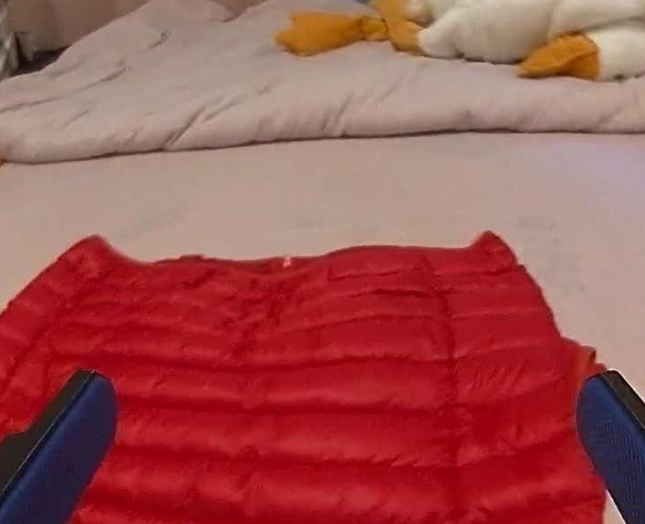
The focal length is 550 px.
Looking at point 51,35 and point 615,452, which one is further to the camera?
point 51,35

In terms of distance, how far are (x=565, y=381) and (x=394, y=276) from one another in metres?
0.149

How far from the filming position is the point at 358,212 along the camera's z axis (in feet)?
2.057

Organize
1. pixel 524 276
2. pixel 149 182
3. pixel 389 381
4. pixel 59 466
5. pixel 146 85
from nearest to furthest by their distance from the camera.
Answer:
pixel 59 466, pixel 389 381, pixel 524 276, pixel 149 182, pixel 146 85

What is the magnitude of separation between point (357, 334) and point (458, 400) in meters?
0.075

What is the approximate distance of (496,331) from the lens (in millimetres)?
321

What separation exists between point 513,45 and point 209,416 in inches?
29.92

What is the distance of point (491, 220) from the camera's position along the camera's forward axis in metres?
0.574

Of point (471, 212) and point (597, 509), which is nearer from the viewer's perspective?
point (597, 509)

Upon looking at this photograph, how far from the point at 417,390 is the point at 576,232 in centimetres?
33.5

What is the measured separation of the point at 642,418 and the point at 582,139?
71.9 cm

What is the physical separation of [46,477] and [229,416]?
0.705 ft

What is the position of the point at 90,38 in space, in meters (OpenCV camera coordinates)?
(-0.612, -0.567, 1.263)

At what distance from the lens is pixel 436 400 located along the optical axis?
0.290m

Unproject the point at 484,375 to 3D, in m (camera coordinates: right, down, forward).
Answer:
(0.090, 0.065, 0.296)

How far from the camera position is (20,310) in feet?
1.278

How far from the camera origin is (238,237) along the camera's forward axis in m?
0.614

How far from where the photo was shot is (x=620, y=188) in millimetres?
587

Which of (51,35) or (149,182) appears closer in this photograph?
(149,182)

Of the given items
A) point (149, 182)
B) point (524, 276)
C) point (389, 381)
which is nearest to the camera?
point (389, 381)

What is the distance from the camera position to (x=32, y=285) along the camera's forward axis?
41.8cm

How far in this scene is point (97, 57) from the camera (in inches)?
47.60

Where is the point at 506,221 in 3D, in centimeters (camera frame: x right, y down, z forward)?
(19.8, -4.2, 56.9)
